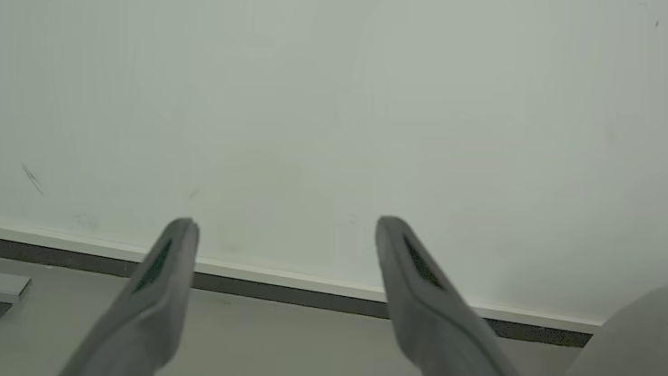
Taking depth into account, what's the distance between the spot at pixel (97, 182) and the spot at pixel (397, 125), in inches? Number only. 19.2
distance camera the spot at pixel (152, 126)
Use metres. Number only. 0.650
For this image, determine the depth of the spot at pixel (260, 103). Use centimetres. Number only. 65.4
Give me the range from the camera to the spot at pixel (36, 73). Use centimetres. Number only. 59.3
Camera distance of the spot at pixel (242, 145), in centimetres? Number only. 68.0
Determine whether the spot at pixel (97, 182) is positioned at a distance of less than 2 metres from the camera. Yes.
